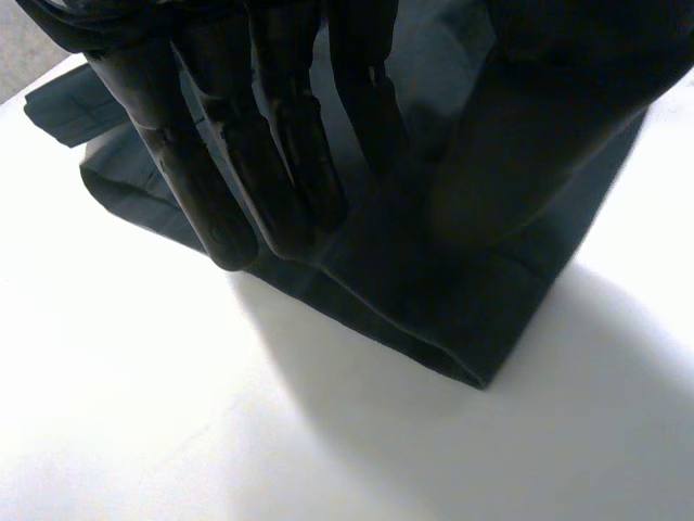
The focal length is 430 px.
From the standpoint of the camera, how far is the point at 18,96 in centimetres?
63.1

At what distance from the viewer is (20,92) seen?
25.39 inches

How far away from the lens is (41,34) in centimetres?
63.2
